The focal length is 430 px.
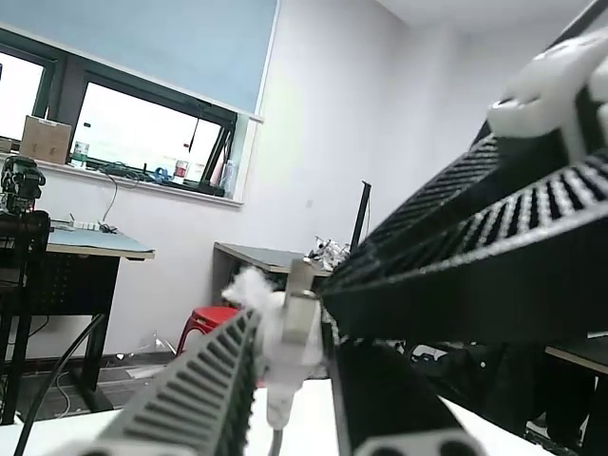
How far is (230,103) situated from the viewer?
2233mm

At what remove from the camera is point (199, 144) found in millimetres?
2273

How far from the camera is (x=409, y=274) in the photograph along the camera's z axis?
0.08 metres

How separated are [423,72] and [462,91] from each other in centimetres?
29.1

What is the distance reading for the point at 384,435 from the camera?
0.269 ft

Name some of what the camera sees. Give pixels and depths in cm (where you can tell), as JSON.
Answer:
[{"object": "red stool", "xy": [214, 322]}, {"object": "window", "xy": [142, 133]}, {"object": "cardboard box", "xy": [45, 139], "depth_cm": 177.4}]

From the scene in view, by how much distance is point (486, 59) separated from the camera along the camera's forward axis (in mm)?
2676

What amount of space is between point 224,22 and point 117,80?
1.979ft

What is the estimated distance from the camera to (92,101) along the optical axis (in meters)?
1.98

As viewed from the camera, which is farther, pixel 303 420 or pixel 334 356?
pixel 303 420

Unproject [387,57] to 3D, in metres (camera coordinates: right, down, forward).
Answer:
(0.608, -1.092, 2.859)

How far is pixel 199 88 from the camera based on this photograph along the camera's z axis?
2132 millimetres

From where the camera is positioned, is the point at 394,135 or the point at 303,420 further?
the point at 394,135

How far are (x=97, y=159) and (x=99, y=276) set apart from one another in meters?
0.70

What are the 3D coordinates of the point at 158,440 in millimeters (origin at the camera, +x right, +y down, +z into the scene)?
(-25, 40, 80)

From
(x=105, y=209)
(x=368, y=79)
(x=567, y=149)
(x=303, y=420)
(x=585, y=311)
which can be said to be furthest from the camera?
(x=368, y=79)

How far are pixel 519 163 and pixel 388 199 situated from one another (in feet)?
9.32

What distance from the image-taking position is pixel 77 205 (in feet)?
6.34
